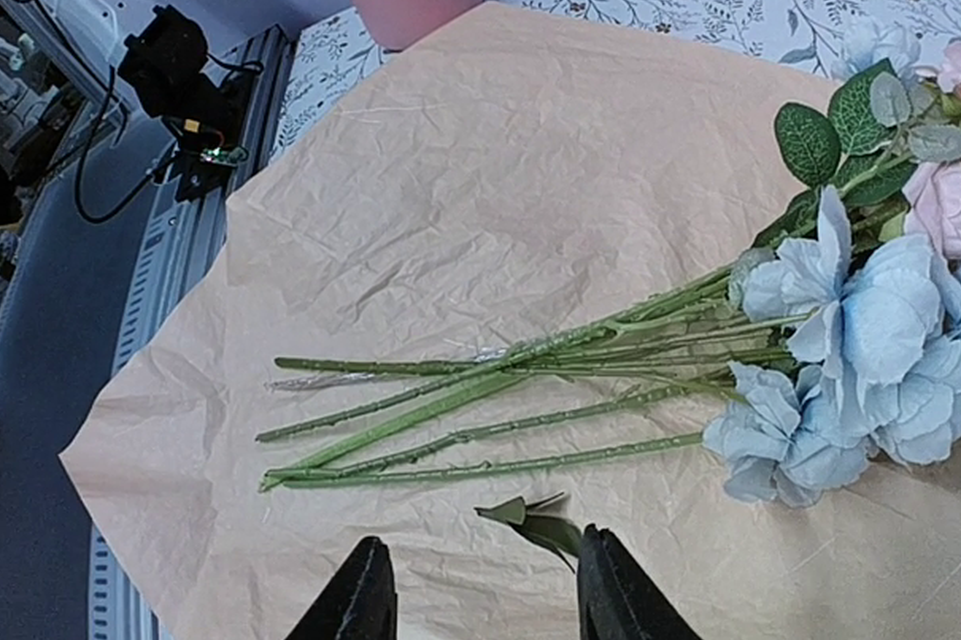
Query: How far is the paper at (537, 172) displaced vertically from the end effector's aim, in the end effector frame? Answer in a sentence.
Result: On the wrist cam picture, the paper at (537, 172) is away from where the fingers aim, vertically, by 0.6 cm up.
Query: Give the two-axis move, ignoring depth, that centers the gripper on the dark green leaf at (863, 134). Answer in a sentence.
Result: The horizontal and vertical correction to target the dark green leaf at (863, 134) is 16.0 cm right and 6.6 cm up.
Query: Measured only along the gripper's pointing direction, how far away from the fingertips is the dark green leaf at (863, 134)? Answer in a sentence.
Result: The dark green leaf at (863, 134) lies ahead of the gripper tips, along the gripper axis, by 12.8 cm.
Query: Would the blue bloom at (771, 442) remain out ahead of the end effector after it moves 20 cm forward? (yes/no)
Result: no
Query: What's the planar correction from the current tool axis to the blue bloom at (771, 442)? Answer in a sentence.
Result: To line the gripper up with the blue bloom at (771, 442) in its own frame, it should move 11.1 cm right and 4.6 cm down.
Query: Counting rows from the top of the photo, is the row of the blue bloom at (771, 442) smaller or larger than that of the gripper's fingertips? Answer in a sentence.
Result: The row number is smaller for the blue bloom at (771, 442).
